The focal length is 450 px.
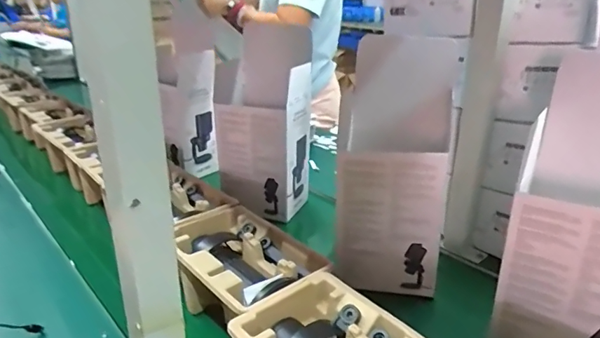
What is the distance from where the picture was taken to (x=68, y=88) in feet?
7.195

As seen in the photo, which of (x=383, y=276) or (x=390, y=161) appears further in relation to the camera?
(x=383, y=276)

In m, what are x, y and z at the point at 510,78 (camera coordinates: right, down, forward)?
(0.317, -0.136, 0.675)

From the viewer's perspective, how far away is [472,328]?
70.9 centimetres

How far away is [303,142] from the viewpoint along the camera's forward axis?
90.4 centimetres

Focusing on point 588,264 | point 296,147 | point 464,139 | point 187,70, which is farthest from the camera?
point 187,70

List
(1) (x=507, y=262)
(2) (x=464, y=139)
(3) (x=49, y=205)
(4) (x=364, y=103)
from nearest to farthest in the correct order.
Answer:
(1) (x=507, y=262), (4) (x=364, y=103), (2) (x=464, y=139), (3) (x=49, y=205)

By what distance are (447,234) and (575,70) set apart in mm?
344

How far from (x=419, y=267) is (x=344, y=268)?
0.370 feet

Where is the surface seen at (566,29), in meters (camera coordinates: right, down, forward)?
(0.371, -0.195, 0.625)

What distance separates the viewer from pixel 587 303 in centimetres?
49.0

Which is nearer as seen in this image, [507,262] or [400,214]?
[507,262]

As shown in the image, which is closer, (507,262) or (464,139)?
(507,262)

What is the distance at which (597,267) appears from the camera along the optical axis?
0.471 metres

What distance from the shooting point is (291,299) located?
0.514 m

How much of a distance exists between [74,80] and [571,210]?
2206mm

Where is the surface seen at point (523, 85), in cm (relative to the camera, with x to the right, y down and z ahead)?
(33.5, -12.6, 67.2)

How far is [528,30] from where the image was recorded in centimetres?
65.1

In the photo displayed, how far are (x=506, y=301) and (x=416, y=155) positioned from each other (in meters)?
0.210

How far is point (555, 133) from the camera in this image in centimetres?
56.2

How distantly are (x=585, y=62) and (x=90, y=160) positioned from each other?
2.702 feet

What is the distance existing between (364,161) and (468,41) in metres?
0.294

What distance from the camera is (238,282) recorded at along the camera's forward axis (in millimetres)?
544
